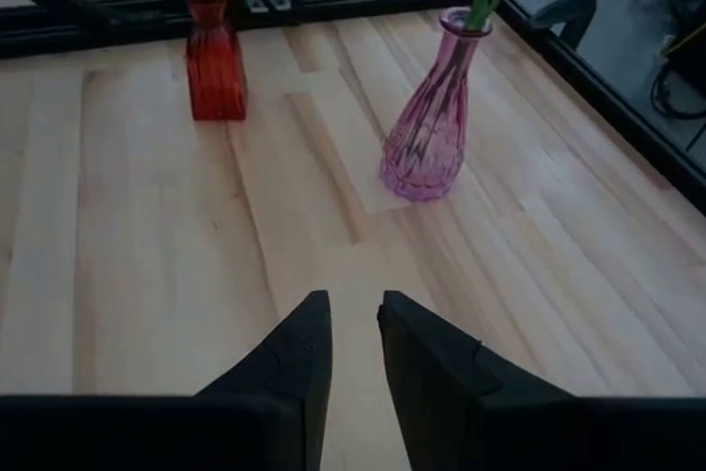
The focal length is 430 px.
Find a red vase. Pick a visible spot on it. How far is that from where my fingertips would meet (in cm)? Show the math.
Where the fingertips would meet: at (360, 307), depth ≈ 10.9 cm
Red vase: at (213, 49), depth ≈ 37.3 cm
Ahead = object depth − fingertip depth = 37.3 − 10.9 = 26.4 cm
Right of the fingertips ≈ -10.2 cm
Down from the fingertips ≈ -17.9 cm
Straight-line distance = √(ahead² + right² + down²) = √(26.4² + (-10.2)² + (-17.9)²) = 33.5 cm
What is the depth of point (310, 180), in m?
0.385
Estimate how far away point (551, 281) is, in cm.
33.5
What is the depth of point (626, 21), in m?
2.233
